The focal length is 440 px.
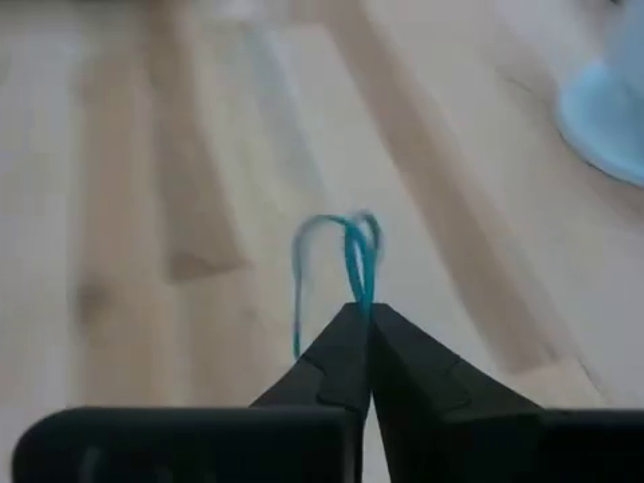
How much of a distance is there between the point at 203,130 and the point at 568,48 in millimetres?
260

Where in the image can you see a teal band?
(350, 255)

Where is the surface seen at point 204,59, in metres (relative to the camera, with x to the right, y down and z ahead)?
(-0.081, -0.125, 0.299)

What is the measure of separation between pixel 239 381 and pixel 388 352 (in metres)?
0.120

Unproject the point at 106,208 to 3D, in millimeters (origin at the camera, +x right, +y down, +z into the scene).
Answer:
(-115, -18, 232)

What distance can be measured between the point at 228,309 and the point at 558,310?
154 millimetres

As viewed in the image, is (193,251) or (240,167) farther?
(240,167)

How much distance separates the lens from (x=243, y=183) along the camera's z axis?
0.793 feet

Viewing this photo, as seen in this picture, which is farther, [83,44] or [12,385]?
[83,44]

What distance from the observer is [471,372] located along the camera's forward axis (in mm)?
69

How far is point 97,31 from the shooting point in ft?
1.038

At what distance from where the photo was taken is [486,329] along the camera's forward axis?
7.72 inches

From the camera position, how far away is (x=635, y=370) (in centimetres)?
18.5

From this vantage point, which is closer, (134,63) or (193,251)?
(193,251)

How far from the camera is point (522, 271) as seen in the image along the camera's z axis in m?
0.211

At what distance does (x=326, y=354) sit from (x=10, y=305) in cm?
19.5

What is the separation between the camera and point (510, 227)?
0.225 metres

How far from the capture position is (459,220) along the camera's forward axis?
22.8 cm
